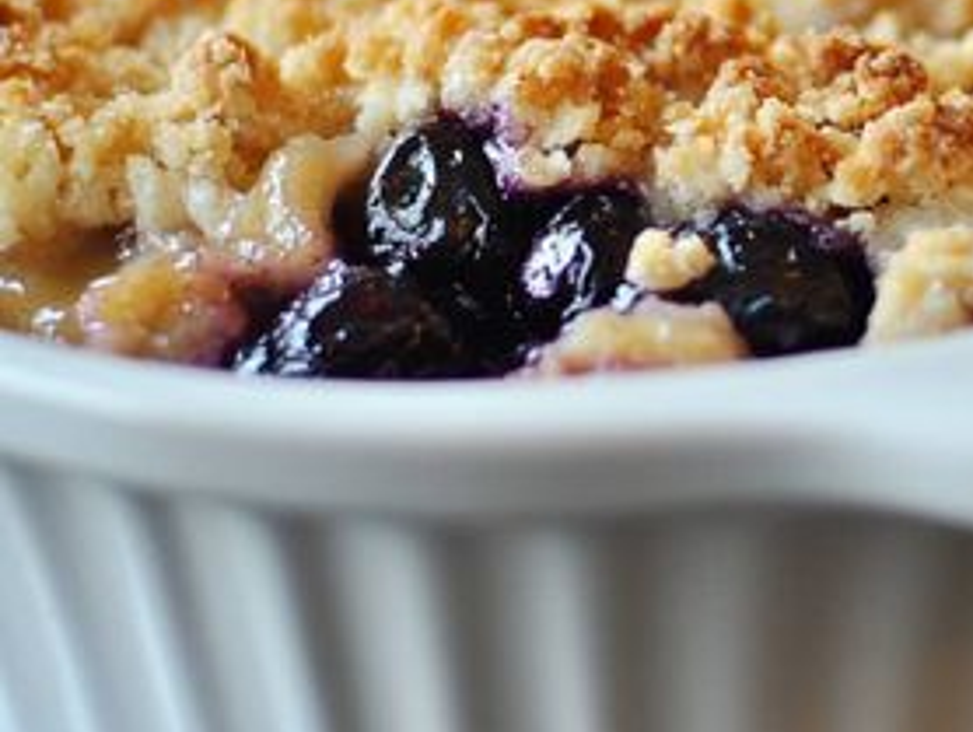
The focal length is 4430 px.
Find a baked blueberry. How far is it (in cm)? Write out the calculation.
Pixel: (355, 330)
Opposite edges: (243, 348), (453, 330)
Size in pixels = √((453 - 243)² + (348 - 330)²) = 211 px
True size ≈ 1.4 cm
Depth = focal length × true size / size in pixels = 4430 × 1.4 / 211 = 29.4 cm
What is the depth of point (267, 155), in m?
0.310
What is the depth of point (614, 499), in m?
0.266
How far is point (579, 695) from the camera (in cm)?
28.2
